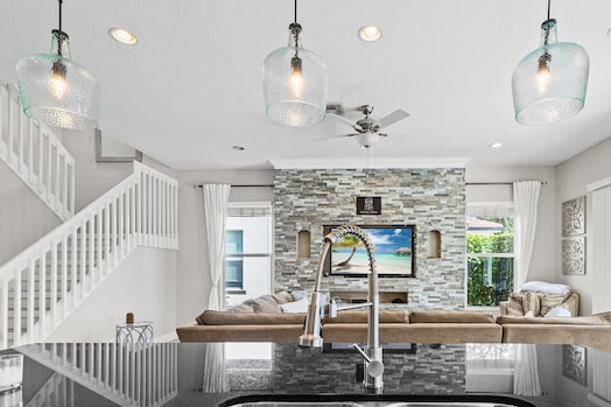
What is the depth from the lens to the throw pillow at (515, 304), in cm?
529.7
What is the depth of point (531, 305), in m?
5.184
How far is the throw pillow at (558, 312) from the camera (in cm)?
328.9
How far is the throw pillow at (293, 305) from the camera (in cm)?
457.4
